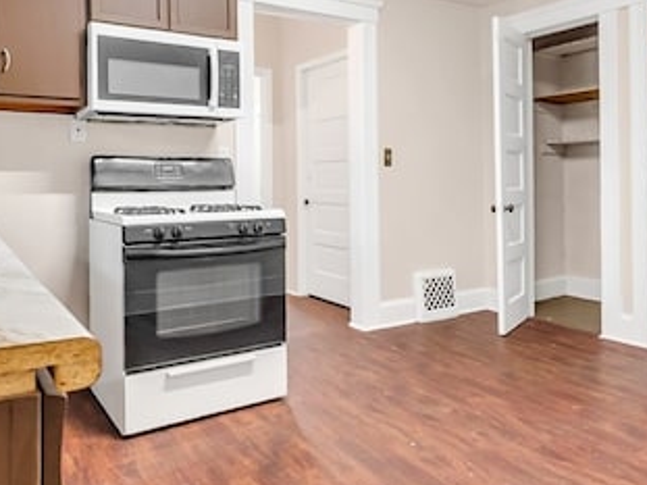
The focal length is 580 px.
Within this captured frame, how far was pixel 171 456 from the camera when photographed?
232 cm

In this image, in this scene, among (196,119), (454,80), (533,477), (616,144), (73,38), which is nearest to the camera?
(533,477)

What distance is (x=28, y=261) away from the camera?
2815 mm

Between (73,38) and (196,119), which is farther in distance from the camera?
(196,119)

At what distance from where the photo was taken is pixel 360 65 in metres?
3.90

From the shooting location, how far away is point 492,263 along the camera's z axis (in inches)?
181

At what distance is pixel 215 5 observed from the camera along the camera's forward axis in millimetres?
2863

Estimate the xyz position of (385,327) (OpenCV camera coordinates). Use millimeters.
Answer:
(428, 561, 4078)

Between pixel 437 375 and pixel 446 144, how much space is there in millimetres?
1904

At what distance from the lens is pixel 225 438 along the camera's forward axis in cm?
247

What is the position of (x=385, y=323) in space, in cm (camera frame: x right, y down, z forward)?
(43, 54, 410)

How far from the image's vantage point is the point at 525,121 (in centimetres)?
410

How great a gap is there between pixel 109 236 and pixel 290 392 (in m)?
1.15

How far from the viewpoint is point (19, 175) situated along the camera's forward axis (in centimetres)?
275

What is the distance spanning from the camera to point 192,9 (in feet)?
9.19

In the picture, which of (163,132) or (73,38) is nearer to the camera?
(73,38)

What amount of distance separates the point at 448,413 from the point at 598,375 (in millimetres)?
983

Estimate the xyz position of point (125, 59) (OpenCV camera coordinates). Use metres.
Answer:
(-0.91, -0.85, 2.59)

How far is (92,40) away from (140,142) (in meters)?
0.63

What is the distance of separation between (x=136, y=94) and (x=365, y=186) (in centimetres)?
181

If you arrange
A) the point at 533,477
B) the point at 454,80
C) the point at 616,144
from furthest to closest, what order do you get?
the point at 454,80
the point at 616,144
the point at 533,477

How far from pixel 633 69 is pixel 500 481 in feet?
8.81

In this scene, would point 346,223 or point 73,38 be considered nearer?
point 73,38
